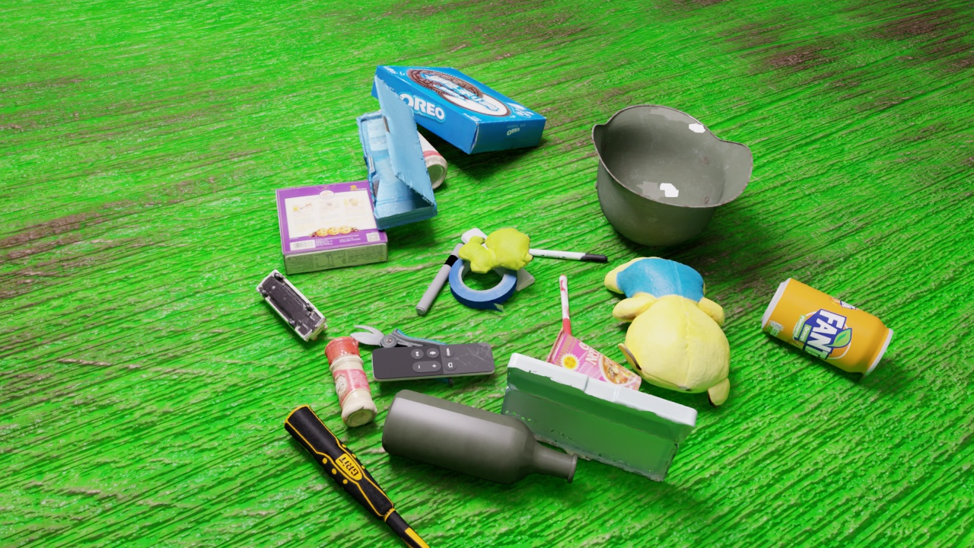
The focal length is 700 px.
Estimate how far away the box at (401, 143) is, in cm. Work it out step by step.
Edges: (374, 76), (408, 223)
Actual span ≈ 21.9 cm
Span in pixels = √((408 - 374)² + (223 - 76)²) = 151 px
Depth = focal length × actual span / span in pixels = 700 × 21.9 / 151 = 101.5 cm
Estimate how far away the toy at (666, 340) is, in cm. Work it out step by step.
Edges: (666, 259), (666, 389)
Actual span ≈ 16.7 cm
Span in pixels = 389 - 259 = 130 px
Depth = focal length × actual span / span in pixels = 700 × 16.7 / 130 = 89.9 cm
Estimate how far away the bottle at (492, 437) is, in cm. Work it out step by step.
Edges: (385, 418), (576, 469)
Actual span ≈ 21.3 cm
Span in pixels = √((576 - 385)² + (469 - 418)²) = 198 px
Depth = focal length × actual span / span in pixels = 700 × 21.3 / 198 = 75.3 cm
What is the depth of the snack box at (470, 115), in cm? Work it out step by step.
Edges: (380, 65), (532, 146)
Actual span ≈ 29.3 cm
Span in pixels = √((532 - 380)² + (146 - 65)²) = 172 px
Depth = focal length × actual span / span in pixels = 700 × 29.3 / 172 = 119.2 cm
